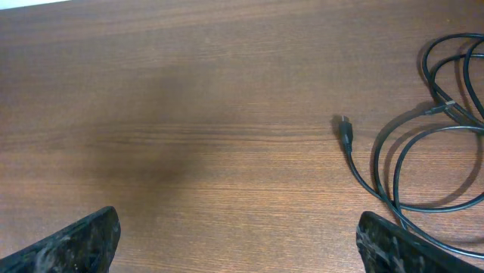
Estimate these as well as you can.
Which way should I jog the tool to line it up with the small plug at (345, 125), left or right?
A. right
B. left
A
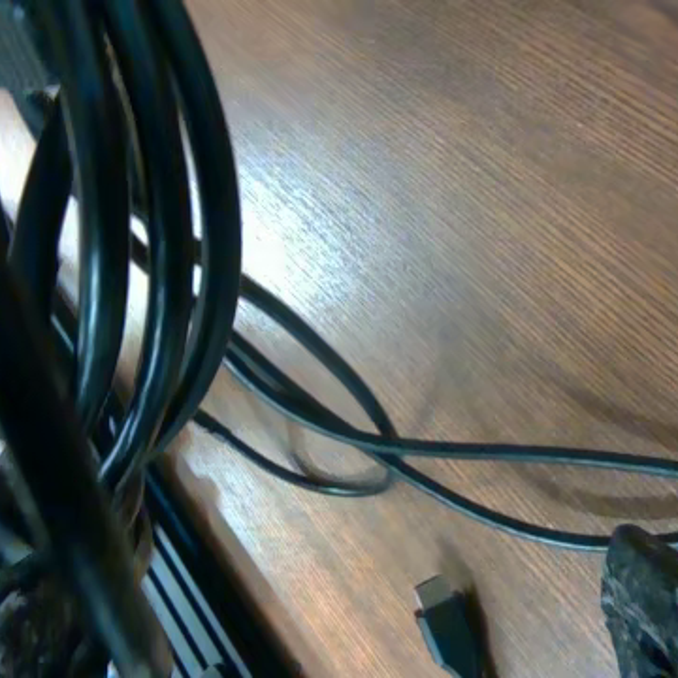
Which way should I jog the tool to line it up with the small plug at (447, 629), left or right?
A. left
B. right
B
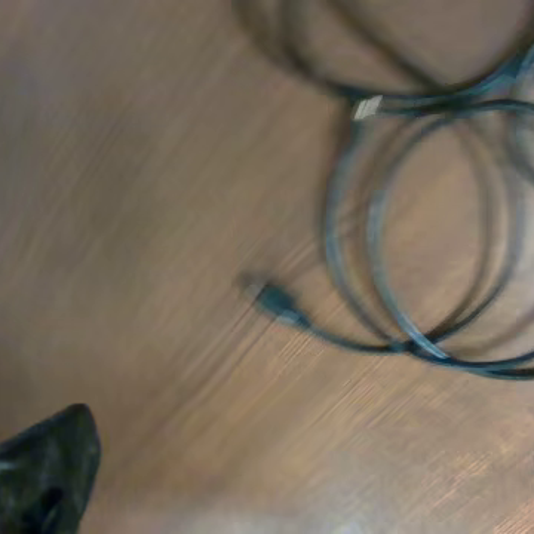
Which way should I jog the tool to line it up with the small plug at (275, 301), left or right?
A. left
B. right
A
